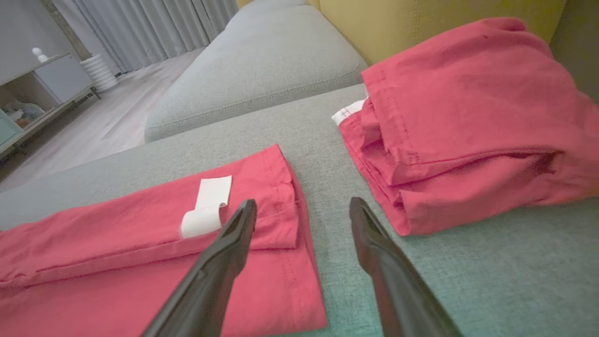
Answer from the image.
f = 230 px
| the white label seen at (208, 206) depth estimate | 15.8 cm |
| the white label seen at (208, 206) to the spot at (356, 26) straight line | 69.8 cm |
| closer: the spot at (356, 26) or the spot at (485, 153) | The spot at (485, 153) |
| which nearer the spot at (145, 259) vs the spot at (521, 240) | The spot at (521, 240) |
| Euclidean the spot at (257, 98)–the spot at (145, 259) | 39.7 cm |
